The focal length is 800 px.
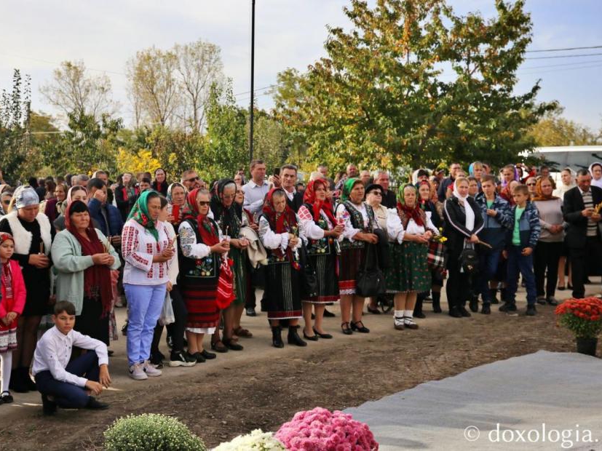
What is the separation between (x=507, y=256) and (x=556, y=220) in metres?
1.18

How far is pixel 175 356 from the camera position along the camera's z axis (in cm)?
878

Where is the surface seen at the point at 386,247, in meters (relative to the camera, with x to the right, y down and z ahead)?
(1.16, 0.30, 10.79)

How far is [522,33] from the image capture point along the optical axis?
2360 centimetres

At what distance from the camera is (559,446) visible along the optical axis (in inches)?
224

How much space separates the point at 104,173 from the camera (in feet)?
43.5

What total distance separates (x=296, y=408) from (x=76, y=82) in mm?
48420

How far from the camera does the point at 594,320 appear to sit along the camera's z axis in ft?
30.6

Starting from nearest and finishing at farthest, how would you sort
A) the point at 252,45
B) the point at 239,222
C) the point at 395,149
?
the point at 239,222
the point at 395,149
the point at 252,45

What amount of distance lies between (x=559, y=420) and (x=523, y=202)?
6.38 metres

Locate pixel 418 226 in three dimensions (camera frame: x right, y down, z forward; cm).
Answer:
(168, 2, 1139)

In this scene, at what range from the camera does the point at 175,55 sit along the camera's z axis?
52102 millimetres

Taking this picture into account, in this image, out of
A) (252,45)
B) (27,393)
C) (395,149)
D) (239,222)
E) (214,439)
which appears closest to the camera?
(214,439)

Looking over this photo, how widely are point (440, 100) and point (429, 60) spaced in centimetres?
130

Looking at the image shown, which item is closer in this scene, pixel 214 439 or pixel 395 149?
pixel 214 439

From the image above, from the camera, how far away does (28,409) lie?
23.1ft

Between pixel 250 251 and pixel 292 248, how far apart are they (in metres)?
0.52

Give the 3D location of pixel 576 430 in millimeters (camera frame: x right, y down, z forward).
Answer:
(2076, 1548, 6048)

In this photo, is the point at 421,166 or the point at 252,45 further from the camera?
the point at 252,45

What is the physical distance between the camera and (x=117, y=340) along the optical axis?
1004 cm

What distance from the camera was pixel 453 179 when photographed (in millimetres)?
14355

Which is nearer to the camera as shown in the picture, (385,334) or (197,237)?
(197,237)

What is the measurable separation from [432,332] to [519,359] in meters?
2.12
